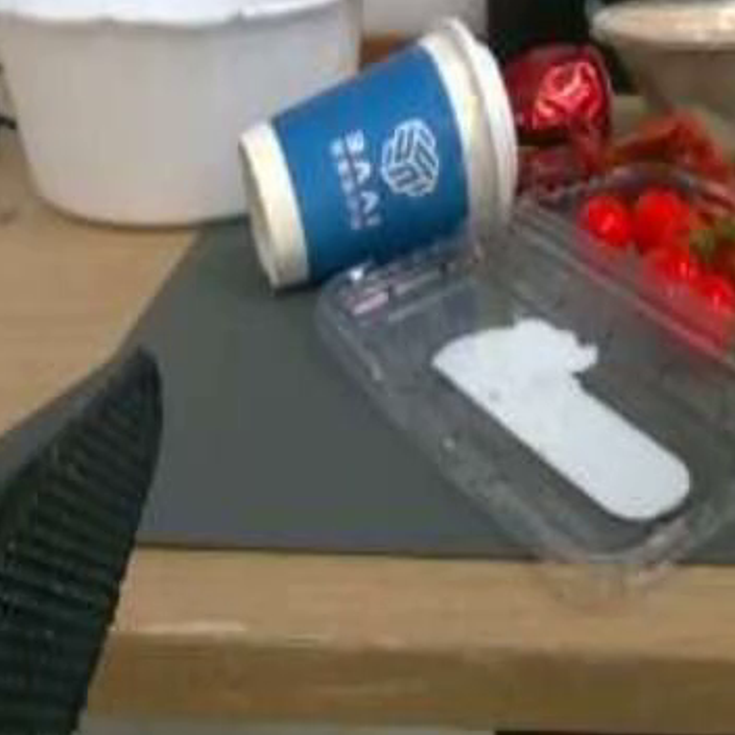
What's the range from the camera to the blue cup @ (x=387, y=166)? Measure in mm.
It's 450 mm away.
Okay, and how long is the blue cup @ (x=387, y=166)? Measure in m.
It's about 0.121 m long.
